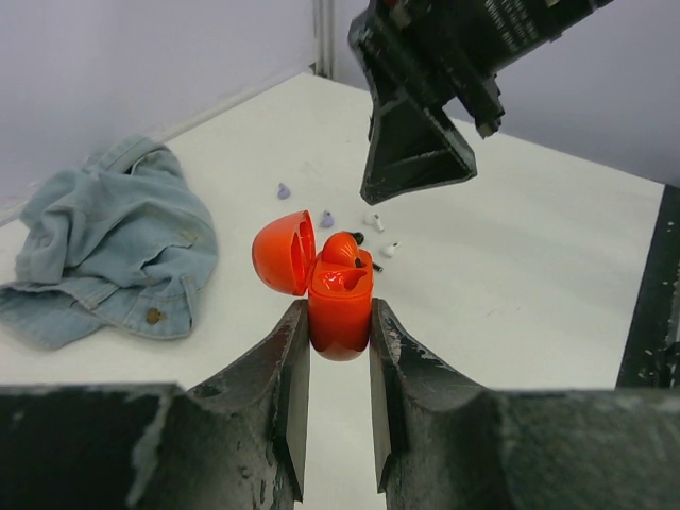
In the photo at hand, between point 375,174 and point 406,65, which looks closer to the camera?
point 406,65

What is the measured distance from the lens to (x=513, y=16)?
188 mm

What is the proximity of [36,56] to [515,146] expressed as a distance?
687 millimetres

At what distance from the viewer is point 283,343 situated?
0.10m

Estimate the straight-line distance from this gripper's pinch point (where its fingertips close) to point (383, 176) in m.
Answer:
0.13

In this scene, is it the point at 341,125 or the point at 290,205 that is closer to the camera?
the point at 290,205

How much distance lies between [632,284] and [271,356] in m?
0.52

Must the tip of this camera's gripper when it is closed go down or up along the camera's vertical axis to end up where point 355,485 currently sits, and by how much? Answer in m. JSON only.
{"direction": "down", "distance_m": 0.163}

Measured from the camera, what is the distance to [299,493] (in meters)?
0.10

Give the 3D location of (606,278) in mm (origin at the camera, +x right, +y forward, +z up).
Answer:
(307, 485, -29)

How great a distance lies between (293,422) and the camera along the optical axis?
0.299ft

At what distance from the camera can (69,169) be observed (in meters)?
0.44

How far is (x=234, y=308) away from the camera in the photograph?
444 millimetres

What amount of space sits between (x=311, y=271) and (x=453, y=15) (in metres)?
0.15

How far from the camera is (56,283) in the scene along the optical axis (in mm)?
409

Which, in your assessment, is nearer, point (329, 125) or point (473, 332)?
point (473, 332)

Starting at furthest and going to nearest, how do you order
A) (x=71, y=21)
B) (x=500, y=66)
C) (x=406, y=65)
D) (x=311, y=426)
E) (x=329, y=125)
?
(x=329, y=125), (x=71, y=21), (x=311, y=426), (x=500, y=66), (x=406, y=65)

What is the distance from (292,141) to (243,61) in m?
0.21

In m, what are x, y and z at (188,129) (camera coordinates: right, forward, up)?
(-0.271, 0.709, 0.215)

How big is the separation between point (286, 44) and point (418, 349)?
86.7cm

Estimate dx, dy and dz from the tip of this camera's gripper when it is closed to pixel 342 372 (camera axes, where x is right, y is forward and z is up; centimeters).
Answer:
(-0.1, 24.4, -9.3)

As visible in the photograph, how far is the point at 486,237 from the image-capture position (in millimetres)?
531

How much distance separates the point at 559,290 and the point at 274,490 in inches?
18.68

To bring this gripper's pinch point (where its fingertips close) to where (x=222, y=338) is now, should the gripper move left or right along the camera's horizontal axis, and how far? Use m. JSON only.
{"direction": "left", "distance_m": 0.123}

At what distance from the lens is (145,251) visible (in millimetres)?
432

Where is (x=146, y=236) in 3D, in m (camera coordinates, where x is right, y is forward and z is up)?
(-0.217, 0.446, 0.019)

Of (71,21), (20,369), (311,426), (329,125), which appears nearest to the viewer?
(311,426)
